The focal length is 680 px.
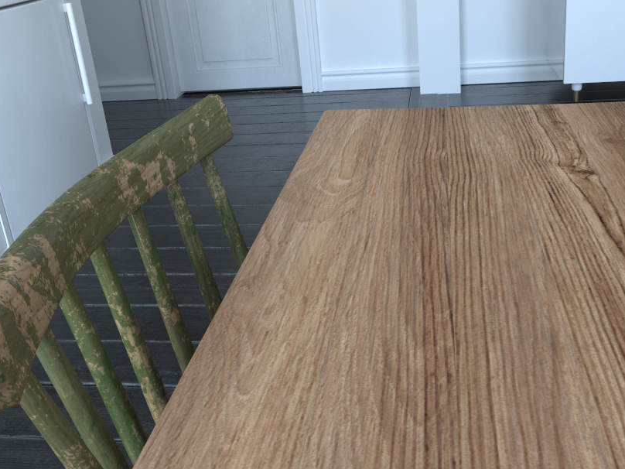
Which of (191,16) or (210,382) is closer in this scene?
(210,382)

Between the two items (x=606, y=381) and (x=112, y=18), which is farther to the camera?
(x=112, y=18)

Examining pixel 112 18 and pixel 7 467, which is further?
pixel 112 18

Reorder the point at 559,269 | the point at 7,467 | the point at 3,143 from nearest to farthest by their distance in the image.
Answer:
1. the point at 559,269
2. the point at 7,467
3. the point at 3,143

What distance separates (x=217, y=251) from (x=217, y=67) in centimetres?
220

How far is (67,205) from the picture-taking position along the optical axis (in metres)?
0.53

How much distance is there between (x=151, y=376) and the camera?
628mm

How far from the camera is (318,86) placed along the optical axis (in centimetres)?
400

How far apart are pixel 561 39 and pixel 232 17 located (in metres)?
1.89

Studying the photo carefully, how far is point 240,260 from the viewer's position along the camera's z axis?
757 millimetres

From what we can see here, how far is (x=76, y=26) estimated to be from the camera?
2581 mm

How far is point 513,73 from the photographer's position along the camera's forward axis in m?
3.77

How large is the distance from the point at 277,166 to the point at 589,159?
222 cm

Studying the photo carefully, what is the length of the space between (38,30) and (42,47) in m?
0.06

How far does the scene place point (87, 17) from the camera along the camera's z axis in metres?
4.07

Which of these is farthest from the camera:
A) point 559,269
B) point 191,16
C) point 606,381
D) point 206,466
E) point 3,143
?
point 191,16

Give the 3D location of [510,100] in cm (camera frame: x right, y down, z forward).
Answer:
(104, -69, 348)

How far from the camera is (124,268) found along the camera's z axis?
2.20m

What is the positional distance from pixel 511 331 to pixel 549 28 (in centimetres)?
351

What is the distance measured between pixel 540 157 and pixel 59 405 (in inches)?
50.6

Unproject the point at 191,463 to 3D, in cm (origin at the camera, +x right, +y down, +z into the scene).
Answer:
(-7, 13, 40)

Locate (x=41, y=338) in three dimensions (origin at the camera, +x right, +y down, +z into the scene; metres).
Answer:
(-0.17, 0.06, 0.43)

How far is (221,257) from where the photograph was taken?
221 cm
